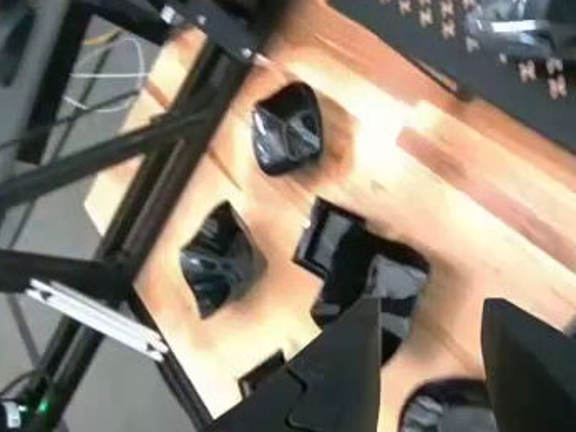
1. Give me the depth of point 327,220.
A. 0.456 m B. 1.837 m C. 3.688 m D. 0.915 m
A. 0.456 m
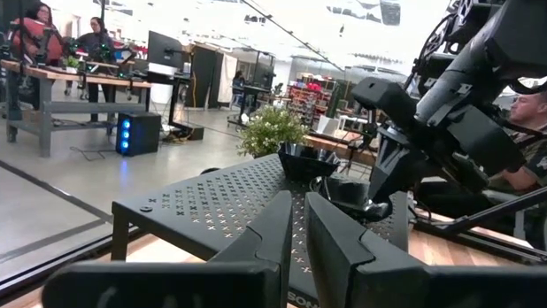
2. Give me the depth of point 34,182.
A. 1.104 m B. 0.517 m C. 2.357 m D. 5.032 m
C. 2.357 m
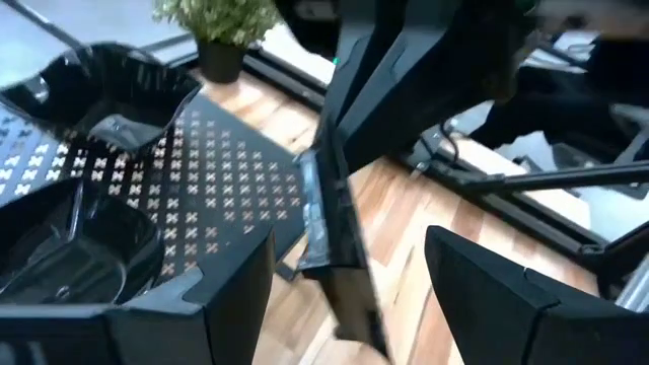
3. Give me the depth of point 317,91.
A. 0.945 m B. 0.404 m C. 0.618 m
C. 0.618 m
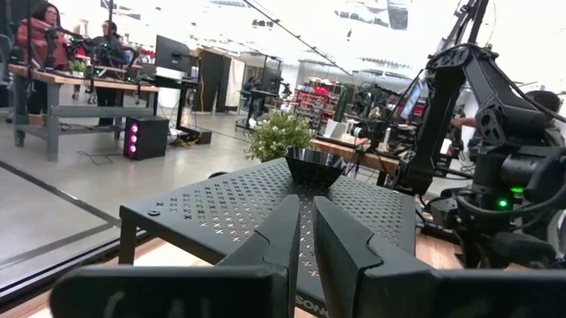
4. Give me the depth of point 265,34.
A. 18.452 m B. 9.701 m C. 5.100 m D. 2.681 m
C. 5.100 m
